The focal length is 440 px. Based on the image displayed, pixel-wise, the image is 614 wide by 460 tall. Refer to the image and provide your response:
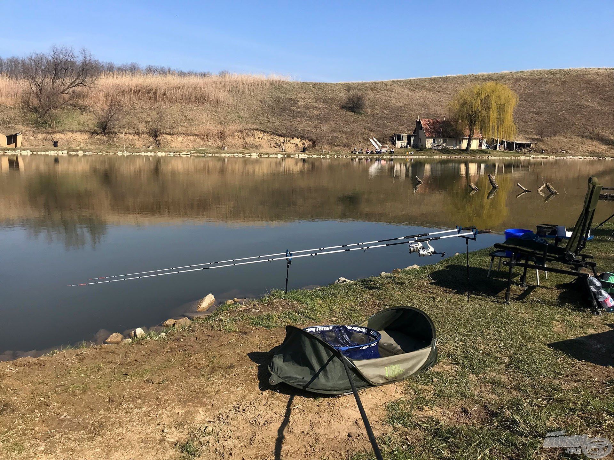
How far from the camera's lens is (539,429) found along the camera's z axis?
404cm

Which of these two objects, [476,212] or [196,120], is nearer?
[476,212]

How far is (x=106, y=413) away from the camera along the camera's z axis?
14.6 ft

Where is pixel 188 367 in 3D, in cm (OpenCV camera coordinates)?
(-146, 170, 539)

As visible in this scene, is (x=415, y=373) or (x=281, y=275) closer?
(x=415, y=373)

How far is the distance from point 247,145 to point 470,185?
145ft

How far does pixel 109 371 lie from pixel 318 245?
927 centimetres

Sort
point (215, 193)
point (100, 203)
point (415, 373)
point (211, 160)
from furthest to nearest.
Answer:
1. point (211, 160)
2. point (215, 193)
3. point (100, 203)
4. point (415, 373)

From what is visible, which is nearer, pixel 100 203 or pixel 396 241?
pixel 396 241

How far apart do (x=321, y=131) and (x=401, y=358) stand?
2814 inches

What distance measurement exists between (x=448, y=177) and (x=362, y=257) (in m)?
26.5

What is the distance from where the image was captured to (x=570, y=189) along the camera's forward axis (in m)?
30.0

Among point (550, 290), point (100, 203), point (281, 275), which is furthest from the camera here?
point (100, 203)

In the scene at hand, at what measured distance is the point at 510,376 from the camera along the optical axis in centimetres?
509

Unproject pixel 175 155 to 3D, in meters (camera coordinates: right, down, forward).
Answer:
(-17.48, -9.94, 57.84)

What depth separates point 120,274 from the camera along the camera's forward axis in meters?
10.8

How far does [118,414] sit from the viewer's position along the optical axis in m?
4.43

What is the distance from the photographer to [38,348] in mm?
7113

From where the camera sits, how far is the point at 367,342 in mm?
5586

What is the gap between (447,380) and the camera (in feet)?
16.5

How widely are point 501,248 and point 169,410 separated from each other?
640cm

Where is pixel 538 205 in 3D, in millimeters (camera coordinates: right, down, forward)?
(12197, -1275, 23047)

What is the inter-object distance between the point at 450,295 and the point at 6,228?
14998 mm
